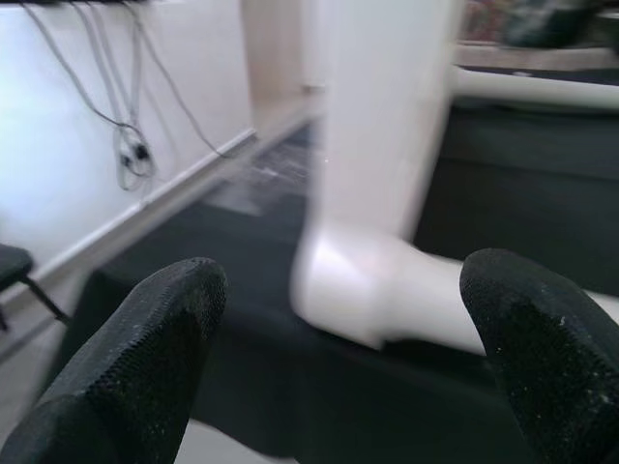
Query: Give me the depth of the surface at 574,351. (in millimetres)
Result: 63
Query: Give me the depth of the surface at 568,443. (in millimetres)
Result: 65
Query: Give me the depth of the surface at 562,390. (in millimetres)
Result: 66
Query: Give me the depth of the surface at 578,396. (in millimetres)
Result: 63
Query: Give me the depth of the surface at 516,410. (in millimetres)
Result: 80
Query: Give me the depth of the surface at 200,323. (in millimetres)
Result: 85
